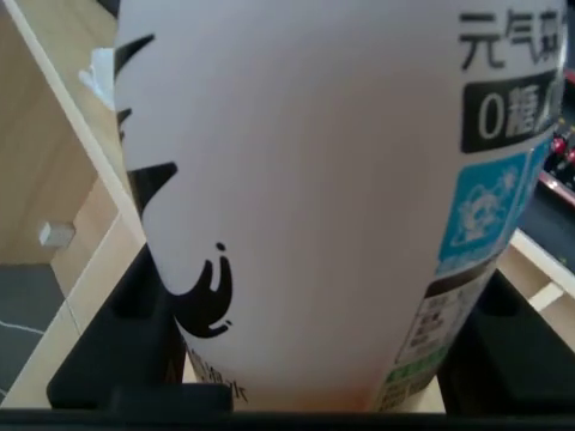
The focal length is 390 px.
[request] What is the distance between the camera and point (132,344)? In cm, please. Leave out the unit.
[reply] 7.6
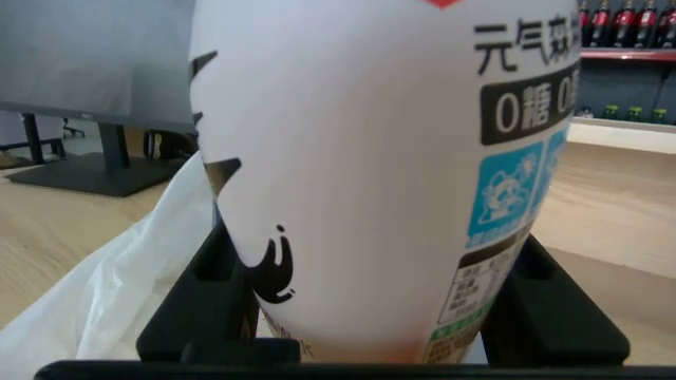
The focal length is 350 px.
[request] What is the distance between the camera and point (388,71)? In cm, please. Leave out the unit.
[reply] 4.8
